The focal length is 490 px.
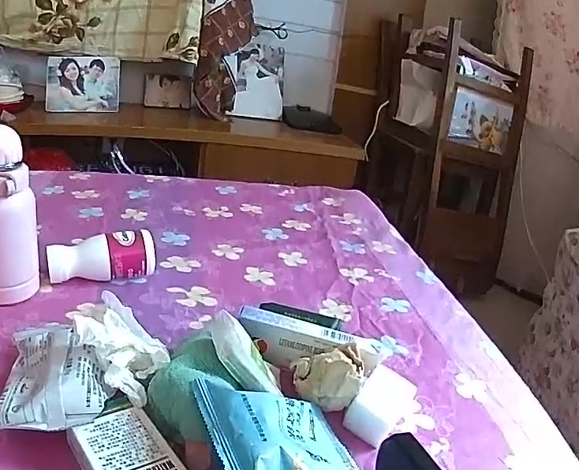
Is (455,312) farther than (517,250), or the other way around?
(517,250)

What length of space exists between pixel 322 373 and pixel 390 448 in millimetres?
248

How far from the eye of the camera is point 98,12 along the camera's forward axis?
1.411 metres

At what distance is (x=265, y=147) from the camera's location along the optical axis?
5.091ft

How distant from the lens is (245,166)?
5.111 ft

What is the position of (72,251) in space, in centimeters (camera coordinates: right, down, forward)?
(-21.2, 1.4, 44.5)

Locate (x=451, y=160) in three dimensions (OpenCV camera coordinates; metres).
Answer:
(0.553, -0.256, 1.563)

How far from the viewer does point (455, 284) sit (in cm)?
163.8

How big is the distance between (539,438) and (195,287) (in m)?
0.382

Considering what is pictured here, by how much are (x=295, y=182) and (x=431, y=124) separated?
0.506 metres

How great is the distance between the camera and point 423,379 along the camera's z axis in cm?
42.9

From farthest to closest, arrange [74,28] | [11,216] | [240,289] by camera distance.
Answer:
[74,28] > [240,289] > [11,216]

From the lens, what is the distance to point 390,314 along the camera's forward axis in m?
0.530

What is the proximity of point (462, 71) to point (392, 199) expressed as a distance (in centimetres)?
55.4

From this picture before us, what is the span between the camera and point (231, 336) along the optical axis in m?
0.324

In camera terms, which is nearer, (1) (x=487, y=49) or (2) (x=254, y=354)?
(2) (x=254, y=354)

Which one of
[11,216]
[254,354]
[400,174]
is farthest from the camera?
[400,174]

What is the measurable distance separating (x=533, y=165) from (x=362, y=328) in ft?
4.916

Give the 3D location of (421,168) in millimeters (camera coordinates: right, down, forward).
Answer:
(441, -223, 1553)

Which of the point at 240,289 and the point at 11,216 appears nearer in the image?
the point at 11,216

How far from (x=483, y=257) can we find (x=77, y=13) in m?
1.601

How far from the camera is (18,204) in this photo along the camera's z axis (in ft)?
1.225

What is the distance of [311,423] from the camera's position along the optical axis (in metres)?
0.319
